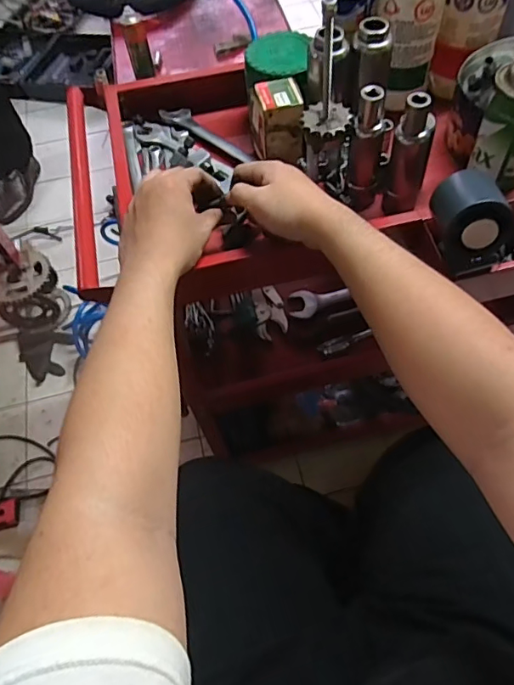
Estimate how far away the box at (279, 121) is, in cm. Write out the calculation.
Edges: (289, 78), (289, 164)
Actual span: about 10.7 cm
Apparent span = 164 - 78 = 86 px
Focal length: about 510 px
Depth = focal length * actual span / apparent span = 510 * 10.7 / 86 = 63.5 cm
